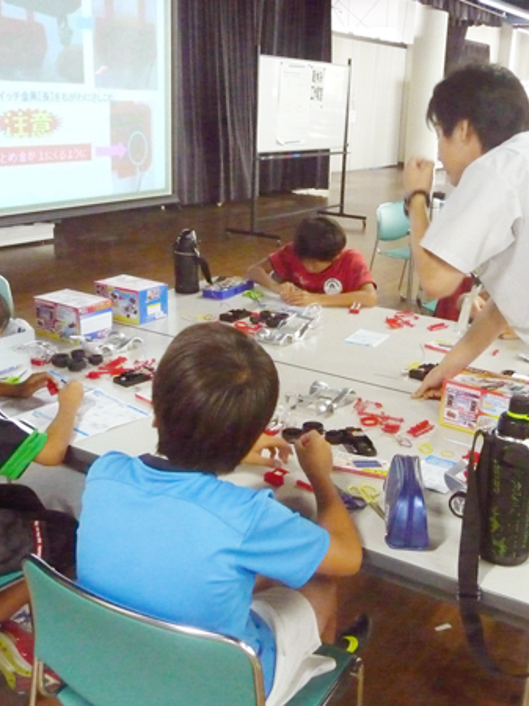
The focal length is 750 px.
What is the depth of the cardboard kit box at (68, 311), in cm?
210.2
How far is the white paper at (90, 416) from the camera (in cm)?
162.1
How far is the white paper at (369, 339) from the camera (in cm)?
222.1
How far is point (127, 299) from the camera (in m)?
2.320
